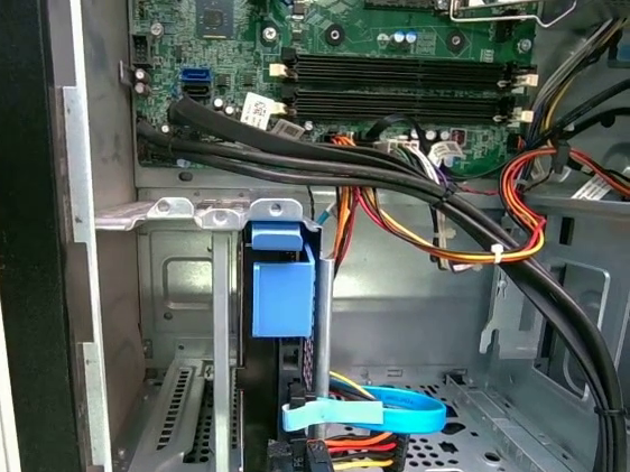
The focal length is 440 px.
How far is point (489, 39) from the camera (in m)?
0.269
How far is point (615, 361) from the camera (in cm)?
21.1
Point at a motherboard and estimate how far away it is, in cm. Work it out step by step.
Position in the image: (342, 64)
Edges: (131, 41), (525, 96)
Size in pixels = √((525 - 131)² + (96 - 41)²) = 398 px
True size ≈ 23.6 cm
Depth = focal length × true size / size in pixels = 440 × 23.6 / 398 = 26.1 cm
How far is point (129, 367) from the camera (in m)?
0.263
